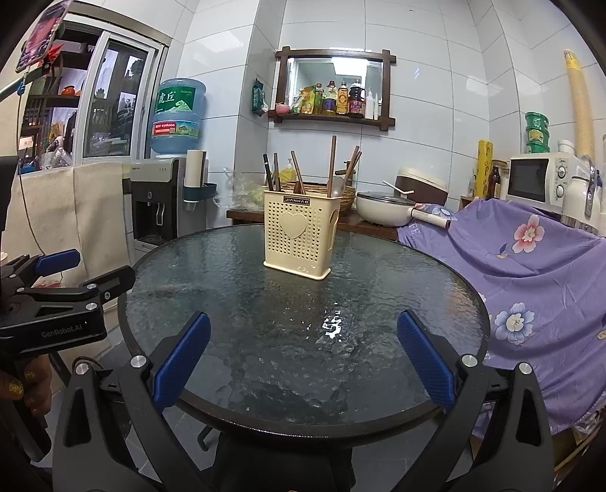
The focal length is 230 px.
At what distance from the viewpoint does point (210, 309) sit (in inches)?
12.40

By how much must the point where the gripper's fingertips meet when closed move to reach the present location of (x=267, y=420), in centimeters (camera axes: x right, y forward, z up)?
(-3.1, 2.4, -11.2)

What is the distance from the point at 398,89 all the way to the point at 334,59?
457mm

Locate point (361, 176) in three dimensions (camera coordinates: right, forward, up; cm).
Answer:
(35.6, 134.0, 40.5)

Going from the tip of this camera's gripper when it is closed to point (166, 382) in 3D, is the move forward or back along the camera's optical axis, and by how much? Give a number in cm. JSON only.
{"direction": "back", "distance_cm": 6.3}

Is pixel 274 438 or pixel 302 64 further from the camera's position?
pixel 302 64

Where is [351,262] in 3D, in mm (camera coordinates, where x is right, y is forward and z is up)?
(115, 543, -45)

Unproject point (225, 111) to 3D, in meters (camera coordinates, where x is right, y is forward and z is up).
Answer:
(-0.395, 1.005, 0.674)

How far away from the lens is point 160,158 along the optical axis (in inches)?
34.50

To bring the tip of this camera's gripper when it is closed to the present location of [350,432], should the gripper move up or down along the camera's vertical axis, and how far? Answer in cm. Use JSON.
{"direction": "down", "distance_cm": 12.1}

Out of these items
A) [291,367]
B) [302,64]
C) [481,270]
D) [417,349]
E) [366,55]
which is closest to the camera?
[417,349]

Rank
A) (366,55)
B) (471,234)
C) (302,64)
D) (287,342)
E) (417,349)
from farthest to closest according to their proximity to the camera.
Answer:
1. (302,64)
2. (366,55)
3. (471,234)
4. (287,342)
5. (417,349)

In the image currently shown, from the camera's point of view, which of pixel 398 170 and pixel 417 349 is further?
pixel 398 170

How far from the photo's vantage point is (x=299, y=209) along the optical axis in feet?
1.361

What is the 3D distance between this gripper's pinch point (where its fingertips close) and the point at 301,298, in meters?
0.247

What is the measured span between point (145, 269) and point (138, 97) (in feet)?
3.570

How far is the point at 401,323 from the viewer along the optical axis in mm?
114

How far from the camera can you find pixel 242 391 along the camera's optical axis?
0.611ft

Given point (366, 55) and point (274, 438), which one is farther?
point (366, 55)

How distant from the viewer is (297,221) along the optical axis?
42.3 centimetres

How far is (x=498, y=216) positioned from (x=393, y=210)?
0.526 m

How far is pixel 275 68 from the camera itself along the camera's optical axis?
1.234 meters

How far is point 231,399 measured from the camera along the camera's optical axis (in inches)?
6.86

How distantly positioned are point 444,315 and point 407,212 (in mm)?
682

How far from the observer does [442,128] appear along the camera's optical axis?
1132 mm

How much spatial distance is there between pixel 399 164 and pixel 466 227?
24.52 inches

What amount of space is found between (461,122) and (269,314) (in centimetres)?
157.3
